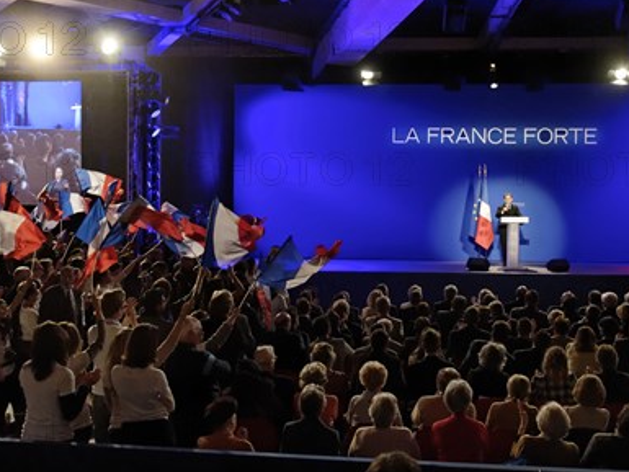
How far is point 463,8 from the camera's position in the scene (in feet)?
43.0

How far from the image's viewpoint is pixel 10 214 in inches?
283

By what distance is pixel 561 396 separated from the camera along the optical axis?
19.7 feet

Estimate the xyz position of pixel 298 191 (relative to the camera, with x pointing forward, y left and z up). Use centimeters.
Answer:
(1718, 30, 81)

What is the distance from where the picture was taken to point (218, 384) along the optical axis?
549 cm

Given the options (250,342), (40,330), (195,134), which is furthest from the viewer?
(195,134)

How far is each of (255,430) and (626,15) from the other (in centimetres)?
1054

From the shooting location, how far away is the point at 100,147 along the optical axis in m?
16.2

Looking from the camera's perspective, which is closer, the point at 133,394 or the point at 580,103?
the point at 133,394

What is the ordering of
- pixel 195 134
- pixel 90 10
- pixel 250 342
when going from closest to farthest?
pixel 250 342
pixel 90 10
pixel 195 134

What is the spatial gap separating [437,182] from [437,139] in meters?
0.78

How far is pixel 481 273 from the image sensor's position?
44.9 feet

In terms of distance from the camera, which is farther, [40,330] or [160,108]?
[160,108]

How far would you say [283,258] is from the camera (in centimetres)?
733

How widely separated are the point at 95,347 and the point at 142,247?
29.4 feet

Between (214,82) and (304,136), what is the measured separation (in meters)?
1.93

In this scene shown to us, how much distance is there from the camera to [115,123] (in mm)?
16160

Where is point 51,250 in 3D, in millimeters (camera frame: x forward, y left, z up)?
(11504, 3199, -177)

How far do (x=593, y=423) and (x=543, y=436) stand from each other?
22.7 inches

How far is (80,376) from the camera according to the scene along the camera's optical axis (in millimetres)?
5455

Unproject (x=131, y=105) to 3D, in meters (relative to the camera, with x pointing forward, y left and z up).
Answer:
(15.50, 3.02, 2.16)

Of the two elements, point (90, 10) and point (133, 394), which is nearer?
point (133, 394)

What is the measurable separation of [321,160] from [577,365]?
11.0 metres
